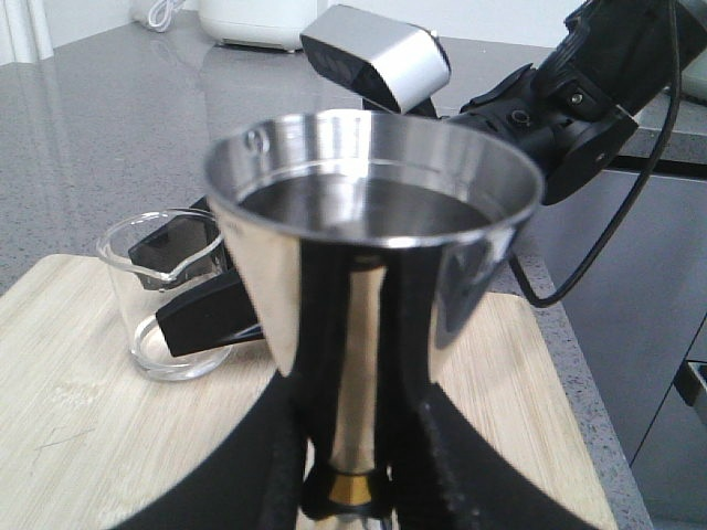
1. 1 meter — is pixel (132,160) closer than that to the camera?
yes
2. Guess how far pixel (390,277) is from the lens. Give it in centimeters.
6.3 centimeters
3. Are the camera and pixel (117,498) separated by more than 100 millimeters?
yes
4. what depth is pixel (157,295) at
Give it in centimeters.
24.5 centimeters
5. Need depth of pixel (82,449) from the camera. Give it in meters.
0.204 meters
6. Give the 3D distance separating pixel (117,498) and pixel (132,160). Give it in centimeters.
35.4 centimeters
